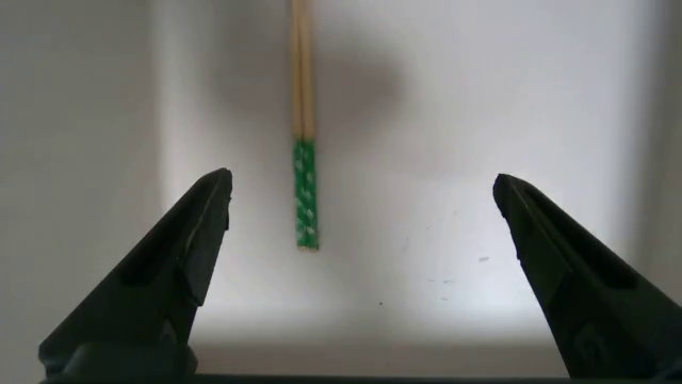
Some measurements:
Query: how far between point (658, 35) and the chopsticks located at (303, 129)
Measure in metres.
Result: The vector from point (658, 35) to the chopsticks located at (303, 129) has a length of 0.225 m.
Query: Estimate the real-world distance between point (179, 108) and point (358, 306). Measure in metres.
Result: The distance separating point (179, 108) and point (358, 306) is roughly 0.185 m.
Query: Is the gap between the camera and point (647, 187) smaller than 0.1 m? Return a boolean.
Result: false
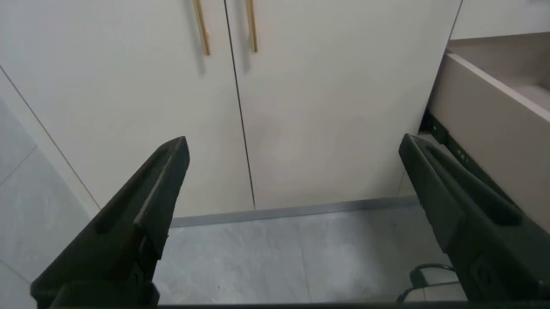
Query: how far between the cupboard doors located at (329, 103) and point (392, 52)
Measure in metres.
Result: The vector from the cupboard doors located at (329, 103) to point (392, 52) has a length of 0.150 m.
Query: Estimate the real-world distance between point (233, 147) and point (372, 145). Measure in metres.
Result: The distance separating point (233, 147) and point (372, 145) is roughly 0.327 m.
Query: Is the gap between the camera and the cupboard doors located at (329, 103) smaller than 0.29 m? Return a boolean.
Result: false
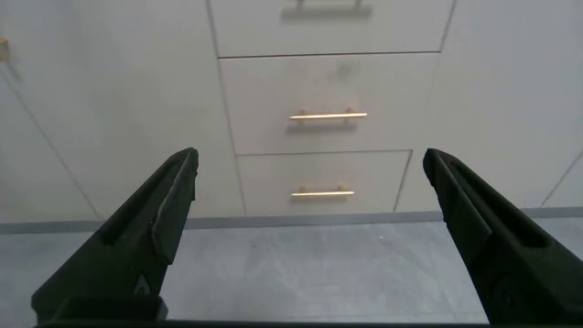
Query: how far between the drawers located at (319, 100) and point (273, 144)
Measure in metres.
Result: The vector from the drawers located at (319, 100) to point (273, 144) has a length of 0.141 m.
Query: Estimate the real-world distance between point (571, 171) and point (191, 309). Measure in metres.
Result: The distance separating point (571, 171) and point (191, 309) is roughly 1.033 m.
Query: Is the gap between the camera and the drawers located at (319, 100) smaller than 1 m? Return a boolean.
Result: true
